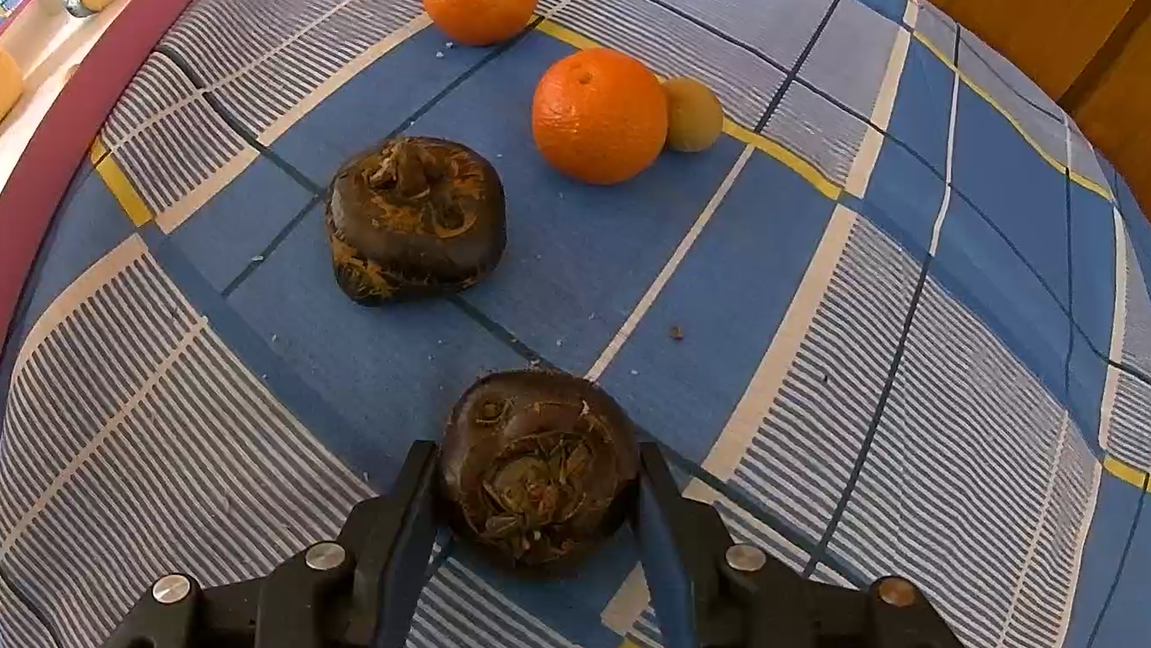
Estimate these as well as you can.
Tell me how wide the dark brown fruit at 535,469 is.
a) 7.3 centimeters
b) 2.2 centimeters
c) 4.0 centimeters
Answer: c)
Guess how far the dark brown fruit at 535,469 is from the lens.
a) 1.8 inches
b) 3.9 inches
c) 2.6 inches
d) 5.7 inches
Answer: b)
